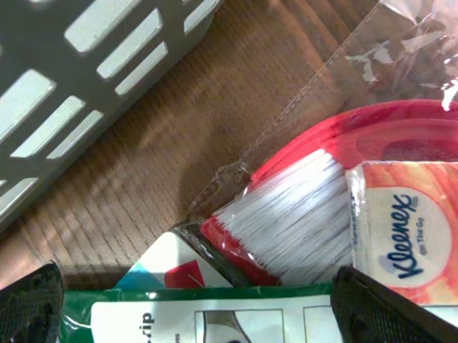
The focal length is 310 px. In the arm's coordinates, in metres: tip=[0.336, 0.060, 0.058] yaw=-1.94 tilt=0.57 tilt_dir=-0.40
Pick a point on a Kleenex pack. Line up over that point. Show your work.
Kleenex pack: at (424, 229)
Going straight down, the gripper lands at: (192, 251)
Error right in the picture ≈ 0.085 m
Error up in the picture ≈ 0.015 m
Picture right, in the arm's axes = (cos(yaw), sin(yaw)) = (cos(-1.94), sin(-1.94)) = (-0.361, -0.933)
Picture up, in the arm's axes = (-sin(yaw), cos(yaw)) = (0.933, -0.361)
Move = error right · picture right + error up · picture up = 0.085 · (-0.361, -0.933) + 0.015 · (0.933, -0.361) = (-0.017, -0.085) m
New position = tip + move = (0.336, 0.060) + (-0.017, -0.085) = (0.319, -0.025) m
Length of the move = √((-0.017)² + (-0.085)²) = 0.087 m
Already lined up (within 0.02 m)? 0.087 ≥ 0.02, so no
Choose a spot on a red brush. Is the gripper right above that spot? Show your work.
Red brush: at (290, 219)
Going straight down, the gripper lands at: (192, 251)
Error right in the picture ≈ 0.048 m
Error up in the picture ≈ 0.017 m
Picture right, in the arm's axes = (cos(yaw), sin(yaw)) = (cos(-1.94), sin(-1.94)) = (-0.361, -0.933)
Picture up, in the arm's axes = (-sin(yaw), cos(yaw)) = (0.933, -0.361)
Move = error right · picture right + error up · picture up = 0.048 · (-0.361, -0.933) + 0.017 · (0.933, -0.361) = (-0.001, -0.051) m
New position = tip + move = (0.336, 0.060) + (-0.001, -0.051) = (0.335, 0.009) m
Length of the move = √((-0.001)² + (-0.051)²) = 0.051 m
Lined up (within 0.02 m)? 0.051 ≥ 0.02, so no
